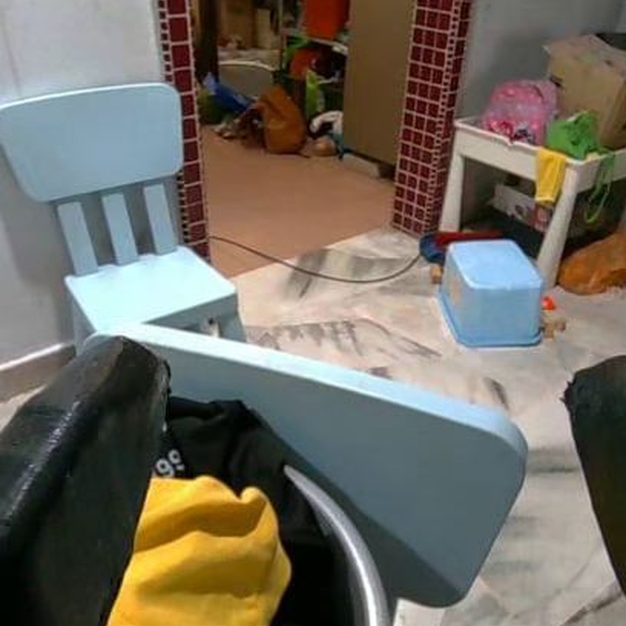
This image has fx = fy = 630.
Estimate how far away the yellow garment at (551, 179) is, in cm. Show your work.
True size ≈ 13.7 cm
Edges: (551, 151), (551, 203)
Apparent size = 203 - 151 = 52 px
Distance = focal length * true size / apparent size = 630 * 13.7 / 52 = 166.0 cm
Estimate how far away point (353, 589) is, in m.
0.394
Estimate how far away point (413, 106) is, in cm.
191.9
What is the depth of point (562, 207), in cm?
170.3
